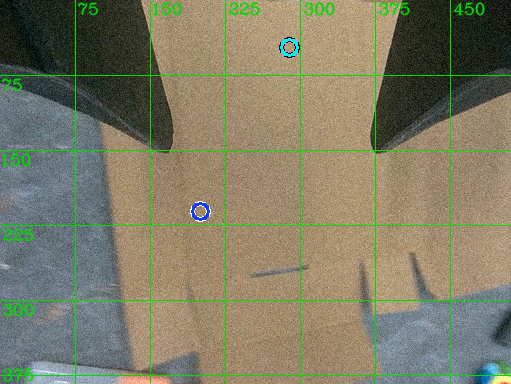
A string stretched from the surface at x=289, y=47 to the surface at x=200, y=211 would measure 6.7 inches.
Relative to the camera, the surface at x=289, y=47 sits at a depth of 12.7 inches.
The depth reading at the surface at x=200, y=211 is 12.8 inches.
